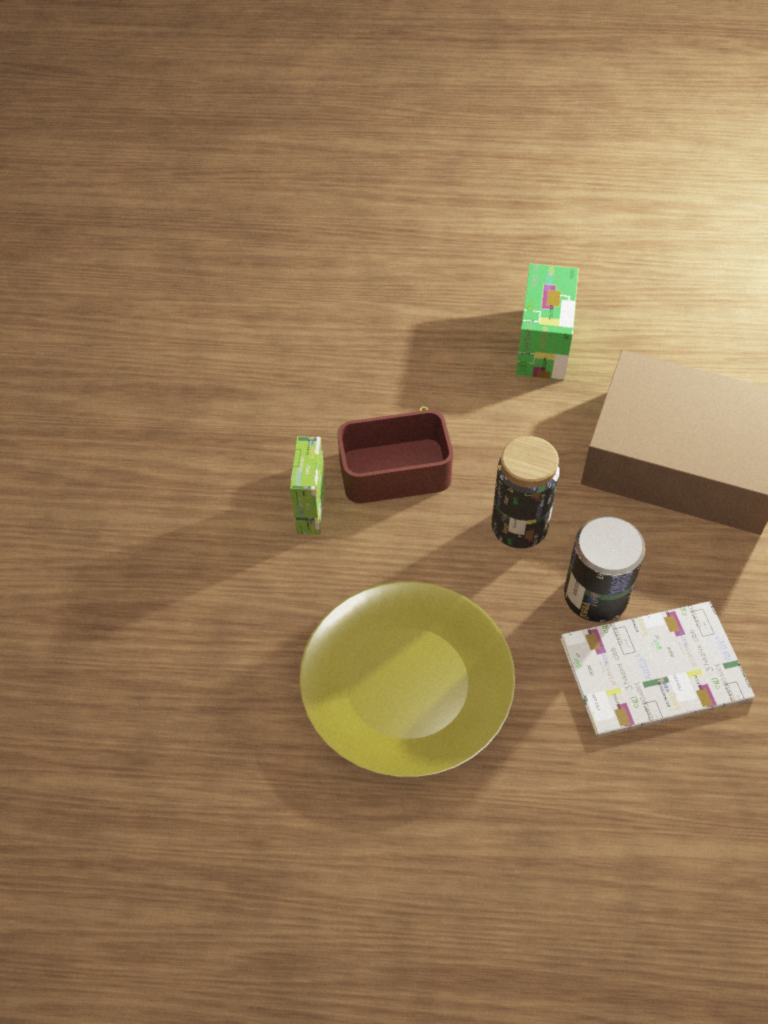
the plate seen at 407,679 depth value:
1.20 meters.
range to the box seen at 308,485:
1.24 meters.
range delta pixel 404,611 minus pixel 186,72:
-0.60 meters.
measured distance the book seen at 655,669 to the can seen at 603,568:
0.14 meters.
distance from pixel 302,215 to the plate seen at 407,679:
0.77 meters.
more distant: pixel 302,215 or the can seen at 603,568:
Pixel 302,215.
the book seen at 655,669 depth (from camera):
1.19 meters.
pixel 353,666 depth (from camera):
1.21 meters.
